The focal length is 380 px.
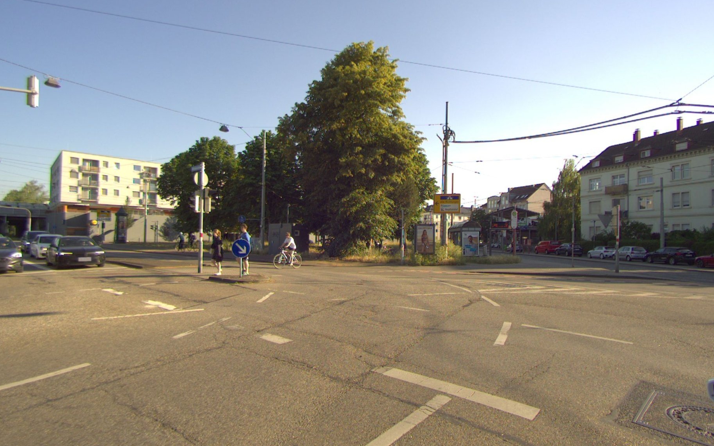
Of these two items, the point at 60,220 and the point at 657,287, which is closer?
the point at 657,287

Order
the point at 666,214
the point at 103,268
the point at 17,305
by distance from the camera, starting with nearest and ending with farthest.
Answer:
the point at 17,305 → the point at 103,268 → the point at 666,214

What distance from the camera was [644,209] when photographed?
5409 centimetres

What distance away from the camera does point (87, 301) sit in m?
7.81

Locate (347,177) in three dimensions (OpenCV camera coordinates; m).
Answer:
(-0.73, -3.24, 28.32)

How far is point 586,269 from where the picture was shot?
63.3 ft

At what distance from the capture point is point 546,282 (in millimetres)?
12374

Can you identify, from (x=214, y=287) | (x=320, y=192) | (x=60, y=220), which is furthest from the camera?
(x=60, y=220)

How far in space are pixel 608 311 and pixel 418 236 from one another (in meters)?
18.2

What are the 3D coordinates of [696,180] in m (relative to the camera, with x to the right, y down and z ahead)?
(42.01, -5.06, 48.14)

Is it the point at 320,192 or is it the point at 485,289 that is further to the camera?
the point at 320,192

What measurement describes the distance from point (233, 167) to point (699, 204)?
190 feet

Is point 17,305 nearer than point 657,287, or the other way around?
point 17,305

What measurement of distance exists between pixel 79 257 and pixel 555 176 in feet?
241

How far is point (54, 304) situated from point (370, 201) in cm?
2200

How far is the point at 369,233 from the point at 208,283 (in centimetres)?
1829

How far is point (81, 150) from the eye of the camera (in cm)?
7818

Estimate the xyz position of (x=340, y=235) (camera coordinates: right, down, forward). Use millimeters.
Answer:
(-1214, 915, 28348)

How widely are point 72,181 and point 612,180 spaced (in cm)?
9860

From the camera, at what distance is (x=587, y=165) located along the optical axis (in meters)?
62.5

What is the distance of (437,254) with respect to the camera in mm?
25094

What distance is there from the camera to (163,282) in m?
11.0

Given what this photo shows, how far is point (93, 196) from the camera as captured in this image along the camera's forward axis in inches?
3120
